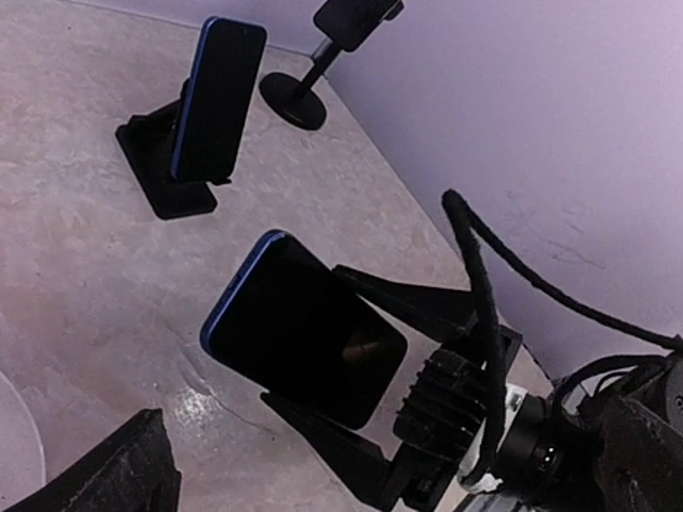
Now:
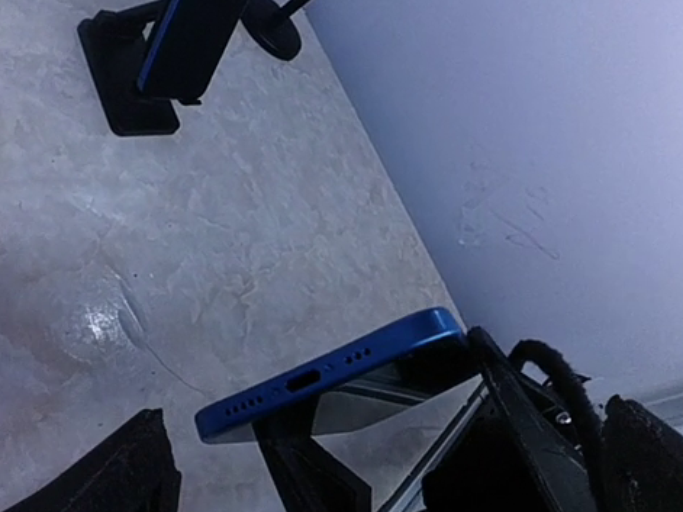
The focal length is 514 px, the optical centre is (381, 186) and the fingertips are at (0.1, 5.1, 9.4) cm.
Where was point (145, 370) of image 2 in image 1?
[205, 410]
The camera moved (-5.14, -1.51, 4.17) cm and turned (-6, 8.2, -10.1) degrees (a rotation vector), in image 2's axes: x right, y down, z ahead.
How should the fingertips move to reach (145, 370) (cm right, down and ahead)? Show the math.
Match in image 1: (205, 410)
Lens distortion: significant, but it mostly cancels in the depth
With the camera's turn undone = (205, 410) rotated by (6, -8.2, 10.1) degrees = (93, 320)
Disparity in x = 93 − 145 = -52 px
Pixels from centre = 93 − 381 = -288 px
Depth = (focal length × move right − pixels from centre × move ahead) / disparity = (514 × (-5.14) − (-288) × 4.17) / (-52) = (-2641.96 − (-1200.96)) / (-52) = -1441 / (-52) = 27.7 cm
Right of the camera ≈ -14.4 cm
Down from the camera ≈ 11.2 cm
From the fingertips = (right, down, depth) − fingertips = (-14.4, 11.2, 27.7) − (0.1, 5.1, 9.4) = (-14.5, 6.1, 18.3) cm
Would closing now pinch that exact spot? no
